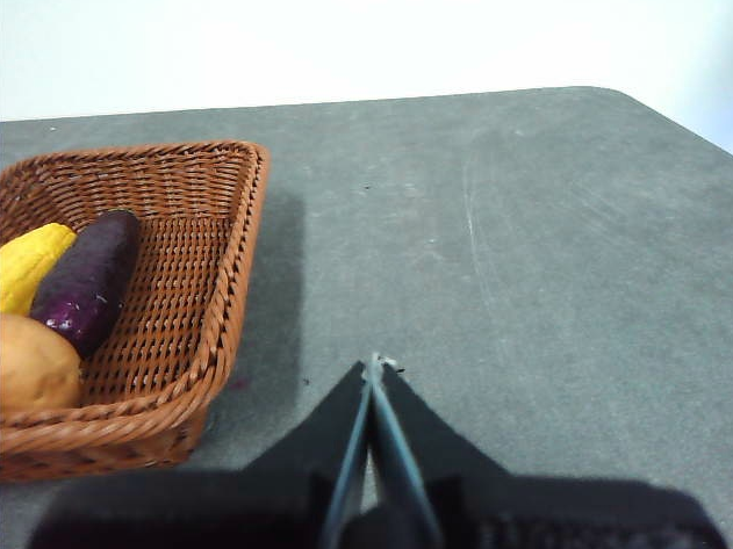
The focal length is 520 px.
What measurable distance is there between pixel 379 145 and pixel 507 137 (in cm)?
14.6

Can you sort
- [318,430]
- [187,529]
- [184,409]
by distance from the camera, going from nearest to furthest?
[187,529] < [318,430] < [184,409]

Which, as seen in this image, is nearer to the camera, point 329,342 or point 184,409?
point 184,409

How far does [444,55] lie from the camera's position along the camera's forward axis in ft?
2.27

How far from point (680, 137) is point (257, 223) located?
1.620 ft

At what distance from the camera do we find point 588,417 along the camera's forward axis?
26.5cm

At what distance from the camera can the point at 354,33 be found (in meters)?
0.67

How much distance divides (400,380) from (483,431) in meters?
0.17

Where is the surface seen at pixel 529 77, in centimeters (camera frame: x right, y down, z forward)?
(22.4, -27.2, 71.8)

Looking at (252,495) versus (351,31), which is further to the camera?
(351,31)

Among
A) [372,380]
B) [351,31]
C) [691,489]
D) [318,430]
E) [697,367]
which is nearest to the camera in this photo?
[318,430]

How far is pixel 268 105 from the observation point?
0.71 metres

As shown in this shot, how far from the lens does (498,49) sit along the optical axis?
27.25 inches

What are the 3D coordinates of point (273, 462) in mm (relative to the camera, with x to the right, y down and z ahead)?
(-14, 29, 80)

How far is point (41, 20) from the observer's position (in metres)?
0.63

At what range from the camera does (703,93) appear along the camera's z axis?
2.470 feet

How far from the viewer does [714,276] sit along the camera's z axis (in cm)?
35.8

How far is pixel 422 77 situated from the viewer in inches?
27.78

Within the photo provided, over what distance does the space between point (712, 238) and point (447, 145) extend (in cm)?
27.4

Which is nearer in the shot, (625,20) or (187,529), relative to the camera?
(187,529)

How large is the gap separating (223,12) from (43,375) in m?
0.55

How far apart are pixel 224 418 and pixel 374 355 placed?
8.5 centimetres

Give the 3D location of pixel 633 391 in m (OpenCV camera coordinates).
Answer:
(0.142, 0.063, 0.278)
